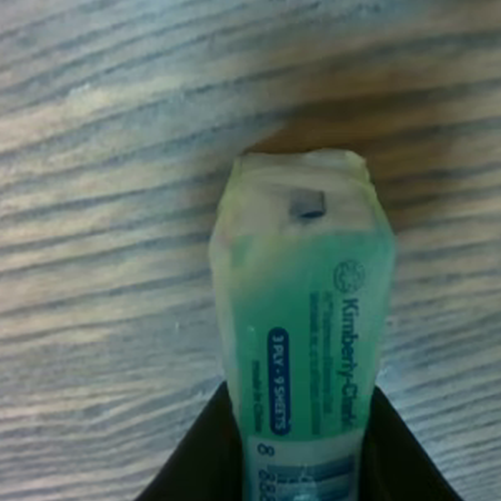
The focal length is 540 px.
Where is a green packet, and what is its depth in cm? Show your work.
Pixel: (301, 251)
Edge pixels: (221, 331), (382, 331)
Apparent size = 382 - 221 = 161 px
Physical size ≈ 2.1 cm
Depth = focal length × physical size / apparent size = 540 × 2.1 / 161 = 7.0 cm
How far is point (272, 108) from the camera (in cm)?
11.2
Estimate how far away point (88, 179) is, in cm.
11.6
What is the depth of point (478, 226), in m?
0.12
